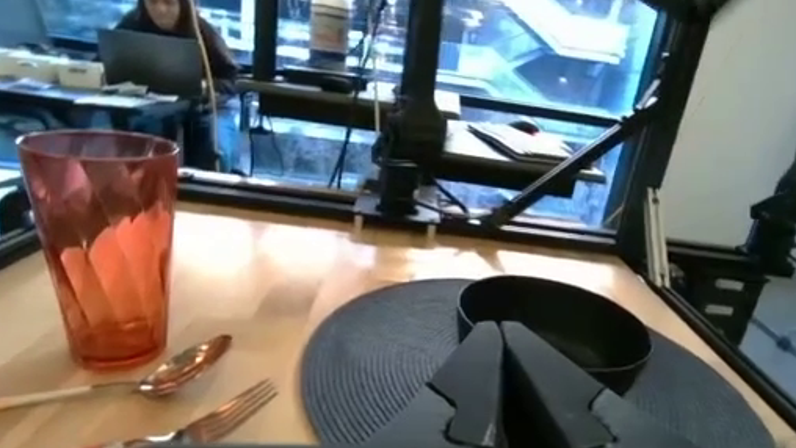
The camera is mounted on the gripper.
Q: longest dimension the cup at pixel [97, 173]
[centimeters] Answer in JSON.
A: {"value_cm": 17.5}
Q: camera to the cup at pixel [97, 173] distance pls
[centimeters] Answer in JSON.
A: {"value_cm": 31.3}
